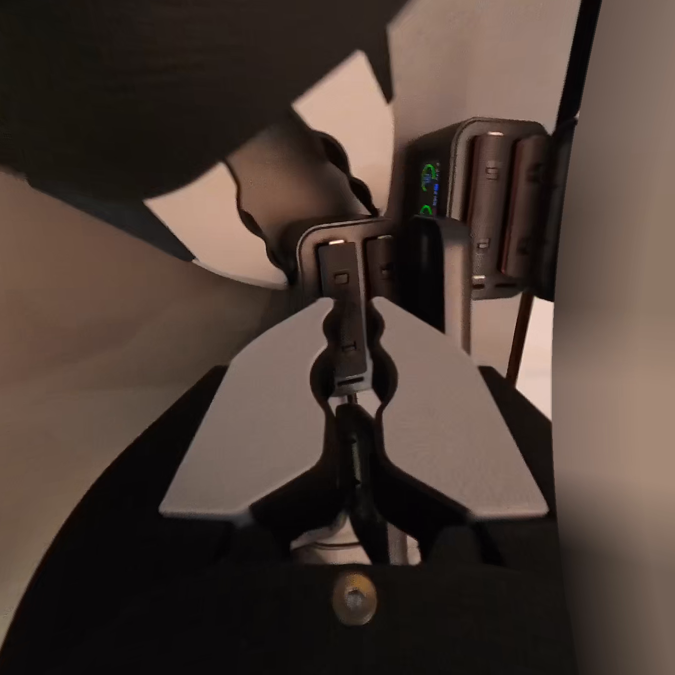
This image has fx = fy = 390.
Input: What distance separates pixel (109, 653) from the camera? Reply in plain English.
Output: About 1.8 inches from the camera.
Input: I need the depth offset of pixel (32, 567) relative to pixel (336, 322), please. Reply in plain English.
Output: Depth difference is 3.7 inches.
Input: Do you think pixel (260, 507) or pixel (409, 343) is closer to the camera? Reply in plain English.
Output: Pixel (260, 507) is in front.
Input: What's the distance between pixel (546, 64) and pixel (336, 322)? Reply in plain English.
Output: I get 7.6 inches.
Input: How far apart are pixel (109, 653) and pixel (507, 664) in real space, point to point? Reply in plain English.
Output: About 1.8 inches, straight-line.
Input: Please estimate how far pixel (409, 343) lies from pixel (32, 567). Reply in plain English.
Output: roughly 9.9 inches
